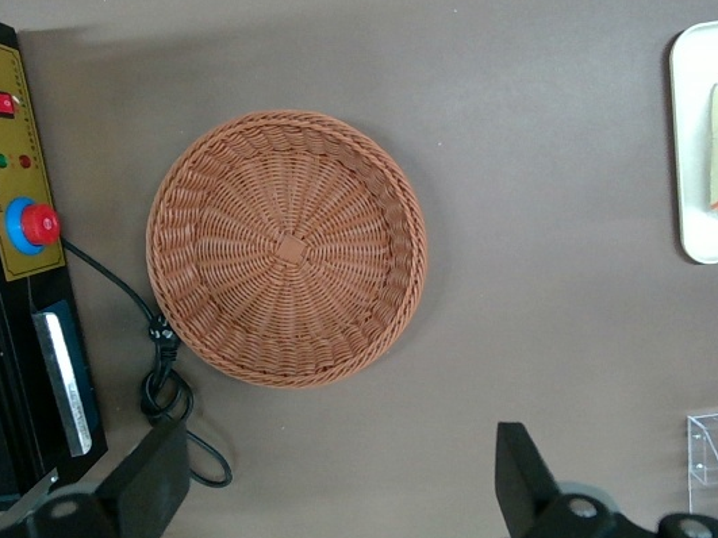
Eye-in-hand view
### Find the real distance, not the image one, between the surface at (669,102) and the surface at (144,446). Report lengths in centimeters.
63.0 cm.

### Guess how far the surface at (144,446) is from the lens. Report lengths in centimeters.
13.3 cm.

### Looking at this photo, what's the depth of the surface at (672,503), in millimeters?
646 mm.

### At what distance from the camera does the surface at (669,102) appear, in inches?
22.1 in.

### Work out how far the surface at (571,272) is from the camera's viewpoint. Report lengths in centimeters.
59.9 cm.

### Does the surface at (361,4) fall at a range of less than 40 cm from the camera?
No.

